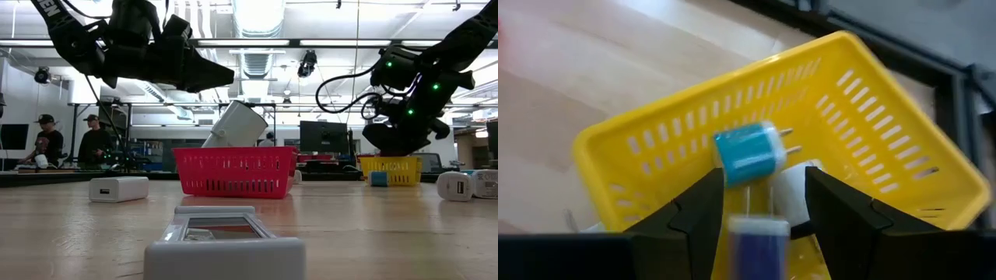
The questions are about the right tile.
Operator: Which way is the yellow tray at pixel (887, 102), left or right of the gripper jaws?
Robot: Right.
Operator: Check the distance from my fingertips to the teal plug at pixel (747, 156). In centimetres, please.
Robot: 2.6 cm.
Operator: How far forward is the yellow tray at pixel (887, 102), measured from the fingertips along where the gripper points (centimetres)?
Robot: 4.7 cm.
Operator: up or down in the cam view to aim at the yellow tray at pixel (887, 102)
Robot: Up.
